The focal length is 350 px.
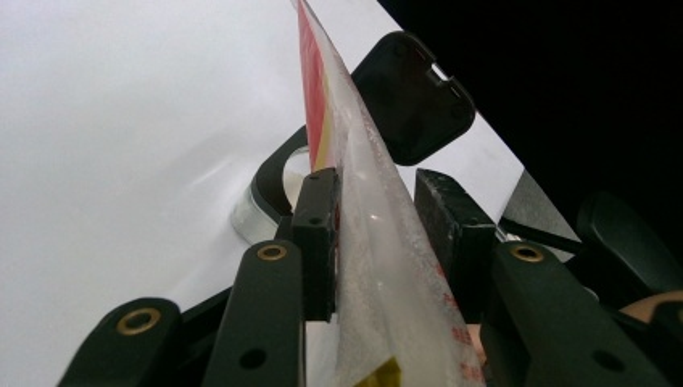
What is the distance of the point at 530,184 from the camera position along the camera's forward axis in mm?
1452

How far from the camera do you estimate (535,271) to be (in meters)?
0.069

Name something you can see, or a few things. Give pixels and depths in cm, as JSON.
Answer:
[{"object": "bag", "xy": [379, 266], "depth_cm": 7.8}]

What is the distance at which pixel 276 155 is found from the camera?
217 millimetres

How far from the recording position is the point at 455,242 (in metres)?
0.081

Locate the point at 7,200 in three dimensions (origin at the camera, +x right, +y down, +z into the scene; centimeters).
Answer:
(-20.5, 0.4, 21.3)

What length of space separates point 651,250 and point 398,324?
0.439 metres

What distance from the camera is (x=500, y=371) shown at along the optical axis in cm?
7.1

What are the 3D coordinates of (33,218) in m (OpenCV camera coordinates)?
(-0.192, 0.015, 0.216)

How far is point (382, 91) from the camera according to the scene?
214 millimetres

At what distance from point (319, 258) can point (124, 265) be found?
0.679ft

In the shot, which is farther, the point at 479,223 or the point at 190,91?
the point at 190,91

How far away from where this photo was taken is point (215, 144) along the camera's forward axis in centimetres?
28.7

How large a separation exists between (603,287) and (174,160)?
17.48 inches

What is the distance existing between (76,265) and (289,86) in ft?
0.736

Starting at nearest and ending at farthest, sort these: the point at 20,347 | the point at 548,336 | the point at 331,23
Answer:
1. the point at 548,336
2. the point at 20,347
3. the point at 331,23

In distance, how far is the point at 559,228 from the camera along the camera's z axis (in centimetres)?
142.4

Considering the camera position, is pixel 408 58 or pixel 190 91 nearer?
pixel 408 58
